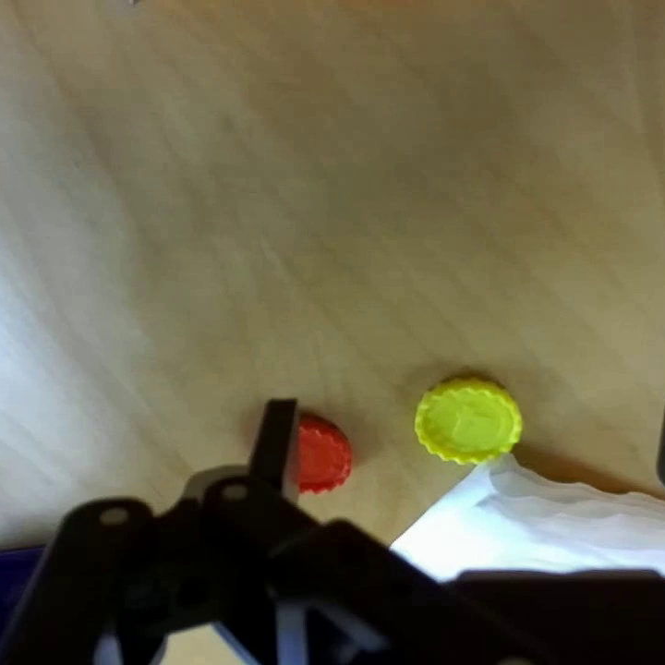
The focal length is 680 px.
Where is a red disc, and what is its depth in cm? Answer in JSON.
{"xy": [323, 455], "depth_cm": 22.4}
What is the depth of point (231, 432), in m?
0.230
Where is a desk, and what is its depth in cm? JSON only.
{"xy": [407, 231], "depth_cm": 17.5}
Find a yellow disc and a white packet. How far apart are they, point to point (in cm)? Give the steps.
Yellow disc: pixel (468, 419), depth: about 20.7 cm
White packet: pixel (574, 525), depth: about 20.9 cm
Gap in the image plane: about 4.7 cm
Depth gap = 20.9 - 20.7 = 0.2 cm
Total distance = sqrt(gap in the image plane^2 + depth gap^2) = sqrt(4.7^2 + 0.2^2) = 4.7 cm
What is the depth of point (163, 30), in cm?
15.2
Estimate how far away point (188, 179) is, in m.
0.174
